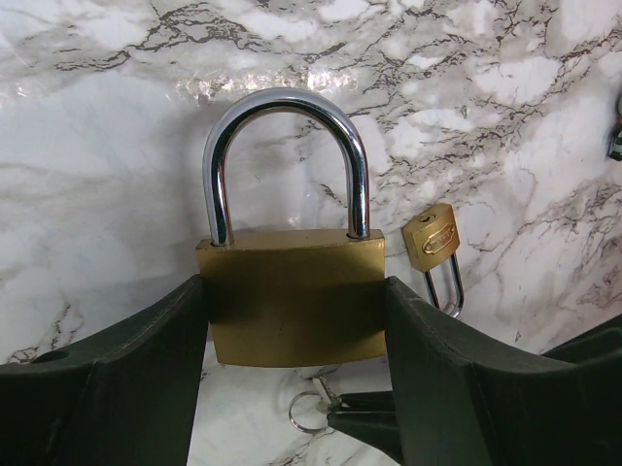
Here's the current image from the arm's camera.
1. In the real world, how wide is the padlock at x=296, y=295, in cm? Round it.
5 cm
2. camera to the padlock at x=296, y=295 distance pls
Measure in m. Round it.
0.13 m
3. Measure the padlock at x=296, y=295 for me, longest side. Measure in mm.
98 mm
